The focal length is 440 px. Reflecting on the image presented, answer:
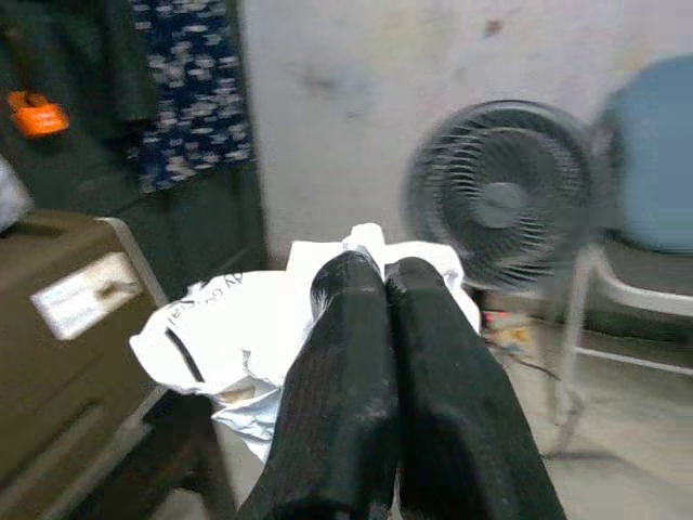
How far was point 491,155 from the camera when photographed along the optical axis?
568 millimetres

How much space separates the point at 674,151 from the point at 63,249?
1118 mm

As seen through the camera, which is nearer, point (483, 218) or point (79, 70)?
point (483, 218)

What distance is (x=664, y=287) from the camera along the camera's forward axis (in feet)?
2.803

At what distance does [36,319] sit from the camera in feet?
1.292

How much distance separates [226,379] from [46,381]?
38.1cm

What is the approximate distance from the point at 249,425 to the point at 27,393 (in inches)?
14.95

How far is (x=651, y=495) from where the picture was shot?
2.873ft

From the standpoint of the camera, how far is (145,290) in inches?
19.62

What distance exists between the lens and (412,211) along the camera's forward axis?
2.013 ft

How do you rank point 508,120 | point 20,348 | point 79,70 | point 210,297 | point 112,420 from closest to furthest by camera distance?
point 210,297, point 20,348, point 112,420, point 508,120, point 79,70

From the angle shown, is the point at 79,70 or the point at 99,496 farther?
the point at 79,70

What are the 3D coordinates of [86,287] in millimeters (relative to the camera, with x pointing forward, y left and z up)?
(437, 256, -30)

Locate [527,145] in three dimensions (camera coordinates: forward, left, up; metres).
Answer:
(0.556, -0.230, 0.140)

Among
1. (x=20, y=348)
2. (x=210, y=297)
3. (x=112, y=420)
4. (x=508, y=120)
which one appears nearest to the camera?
(x=210, y=297)

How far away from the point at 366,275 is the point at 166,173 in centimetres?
104.7

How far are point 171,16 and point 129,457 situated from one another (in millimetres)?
913

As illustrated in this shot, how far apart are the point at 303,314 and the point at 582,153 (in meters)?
0.539

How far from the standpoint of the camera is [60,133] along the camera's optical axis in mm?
851

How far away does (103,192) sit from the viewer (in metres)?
0.950

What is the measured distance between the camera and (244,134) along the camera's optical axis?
121.3 cm

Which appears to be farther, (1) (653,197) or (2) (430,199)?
(1) (653,197)

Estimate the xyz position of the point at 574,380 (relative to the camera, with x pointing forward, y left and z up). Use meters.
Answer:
(1.142, -0.594, -0.321)
